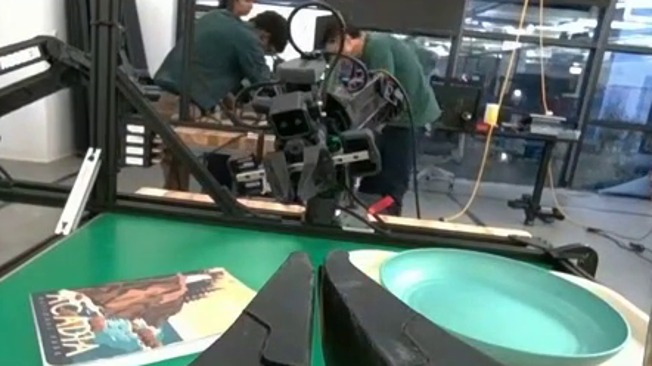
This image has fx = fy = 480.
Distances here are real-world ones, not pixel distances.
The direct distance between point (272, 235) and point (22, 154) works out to 155.2 inches.
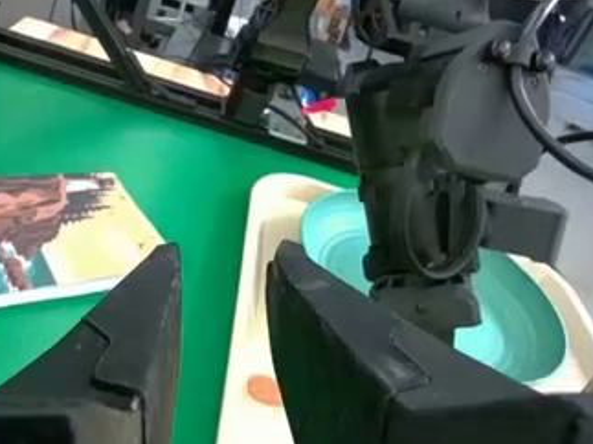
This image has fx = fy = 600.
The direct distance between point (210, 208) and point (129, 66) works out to 10.7 inches.
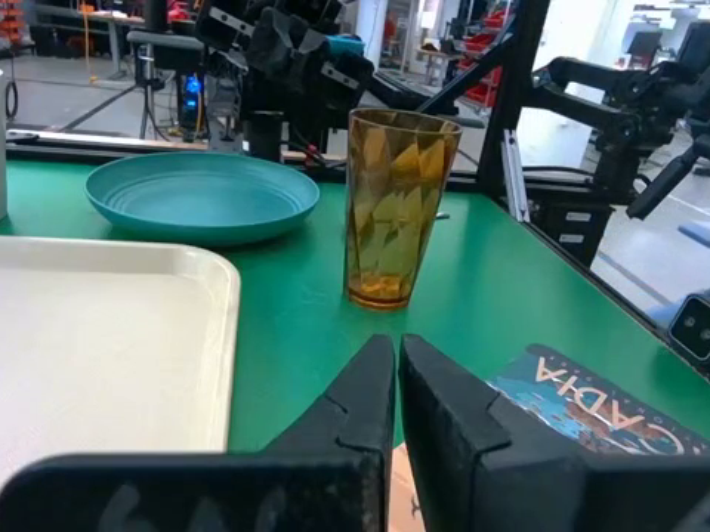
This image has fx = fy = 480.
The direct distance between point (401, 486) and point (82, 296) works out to 11.8 inches.
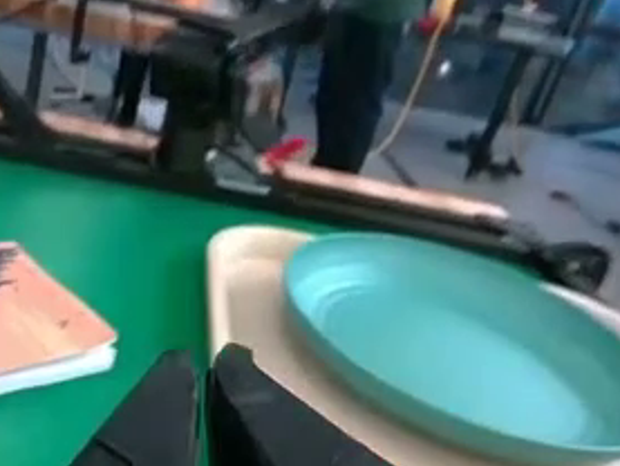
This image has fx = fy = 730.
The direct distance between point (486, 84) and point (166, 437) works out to 206.0 inches.
